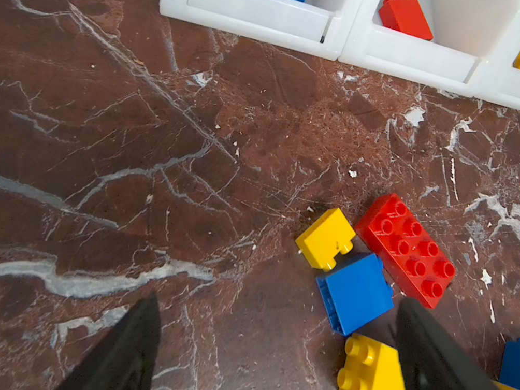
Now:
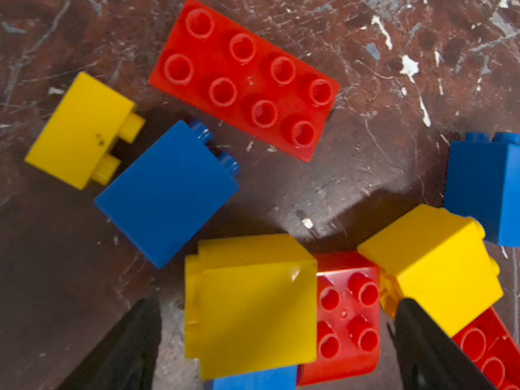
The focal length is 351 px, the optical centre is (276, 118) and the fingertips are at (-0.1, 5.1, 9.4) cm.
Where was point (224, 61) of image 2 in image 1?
[405, 232]
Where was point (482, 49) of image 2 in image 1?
out of view
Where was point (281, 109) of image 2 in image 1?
[428, 270]
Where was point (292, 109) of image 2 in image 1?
[432, 273]
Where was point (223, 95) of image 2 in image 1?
[402, 249]
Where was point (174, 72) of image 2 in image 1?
[385, 227]
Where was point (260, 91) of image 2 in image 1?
[419, 256]
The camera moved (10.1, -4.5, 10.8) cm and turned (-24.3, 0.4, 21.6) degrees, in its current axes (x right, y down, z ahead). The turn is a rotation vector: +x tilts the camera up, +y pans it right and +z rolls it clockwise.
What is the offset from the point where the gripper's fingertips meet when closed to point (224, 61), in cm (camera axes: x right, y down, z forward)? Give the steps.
Same point in image 1: (405, 232)
Lens distortion: small
Corrected for the turn = (405, 232) rotated by (24.3, -0.4, -21.6) degrees = (405, 29)
Parallax in x = 405 - 224 = 181 px
Pixels from centre = 405 - 276 = 129 px
Depth = (focal length × move right - pixels from centre × move ahead) / parallax = (351 × 10.1 - 129 × 10.8) / 181 = (3545.1 - 1393.2) / 181 = 2151.9 / 181 = 11.9 cm
Right of the camera = (x - centre x) × depth / focal length = (224 - 276) × 11.9 / 351 = -1.8 cm
Down from the camera = (y - centre y) × depth / focal length = (61 - 118) × 11.9 / 351 = -1.9 cm
Offset = (right, down, depth) - fingertips = (-1.8, -1.9, 11.9) - (-0.1, 5.1, 9.4) = (-1.7, -7.0, 2.5) cm
Would closing now pinch that exact spot? no
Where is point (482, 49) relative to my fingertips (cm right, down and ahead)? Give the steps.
Same point in image 1: out of view, so can't triangulate
Estimated depth ≈ 17.8 cm
Right of the camera ≈ 10.5 cm
Down from the camera ≈ -3.3 cm
Offset = (right, down, depth) - fingertips = (10.5, -3.3, 17.8) - (-0.1, 5.1, 9.4) = (10.6, -8.4, 8.4) cm
Would closing now pinch that exact spot? no
